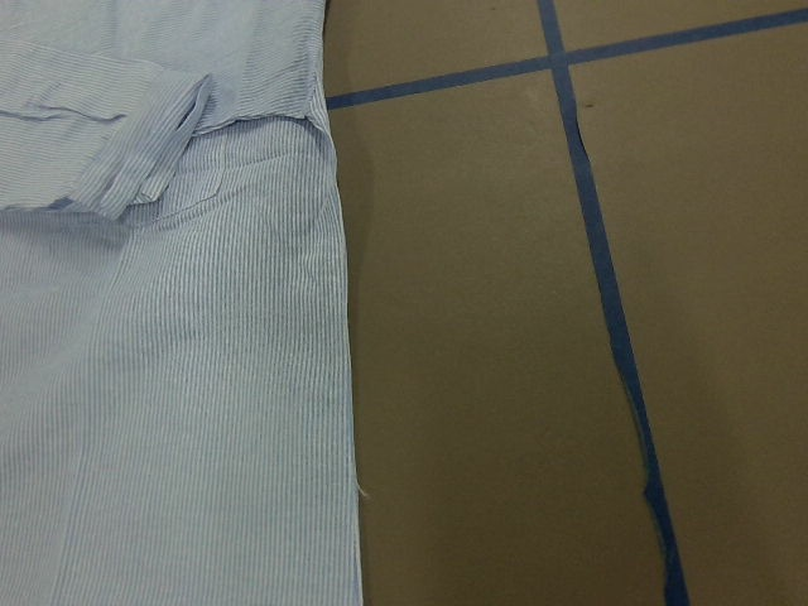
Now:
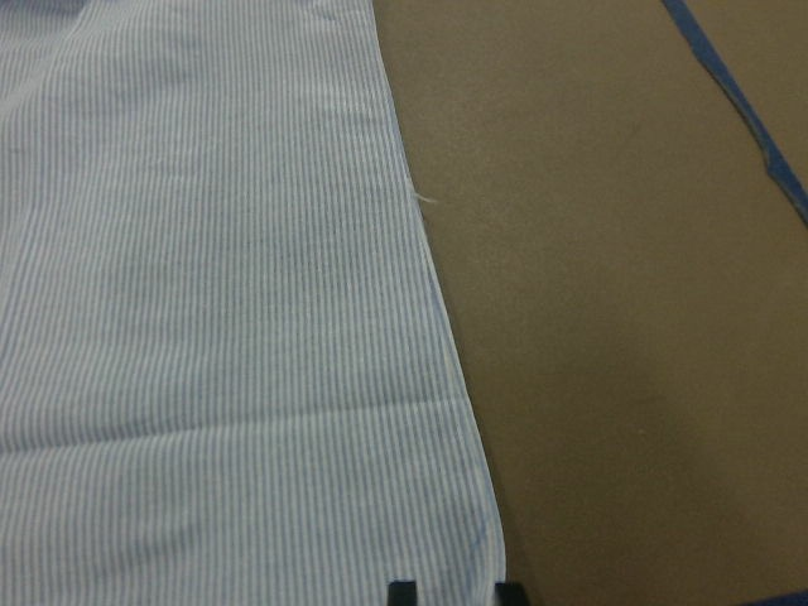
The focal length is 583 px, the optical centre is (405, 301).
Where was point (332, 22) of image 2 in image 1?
[313, 283]
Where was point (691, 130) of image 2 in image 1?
[589, 438]
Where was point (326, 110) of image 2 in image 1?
[297, 384]
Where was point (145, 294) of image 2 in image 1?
[156, 544]
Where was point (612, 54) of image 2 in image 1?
[540, 344]
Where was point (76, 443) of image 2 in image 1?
out of view
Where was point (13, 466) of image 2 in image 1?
out of view
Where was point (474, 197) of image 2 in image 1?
[400, 485]
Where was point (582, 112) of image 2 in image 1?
[502, 407]
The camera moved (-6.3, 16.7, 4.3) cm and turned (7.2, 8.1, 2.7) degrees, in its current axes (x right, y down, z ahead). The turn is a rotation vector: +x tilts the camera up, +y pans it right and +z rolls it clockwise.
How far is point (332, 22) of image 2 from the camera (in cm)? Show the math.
Match in image 1: (313, 283)
Lens distortion: small
Without the rotation = (313, 283) rotated by (-7.2, -8.1, -2.7) degrees = (226, 364)
Disparity in y = 364 - 22 = 342 px
Pixels from centre = 364 - 301 = 63 px
Depth = (focal length * move down - pixels from centre * move ahead) / disparity = (583 * 16.7 - 63 * 4.3) / 342 = (9736.1 - 270.9) / 342 = 9465.2 / 342 = 27.7 cm
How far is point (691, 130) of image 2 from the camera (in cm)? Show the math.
Match in image 1: (589, 438)
Lens distortion: small
Without the rotation = (589, 438) rotated by (-7.2, -8.1, -2.7) degrees = (515, 505)
Disparity in y = 505 - 130 = 375 px
Pixels from centre = 505 - 301 = 204 px
Depth = (focal length * move down - pixels from centre * move ahead) / disparity = (583 * 16.7 - 204 * 4.3) / 375 = (9736.1 - 877.2) / 375 = 8858.9 / 375 = 23.6 cm
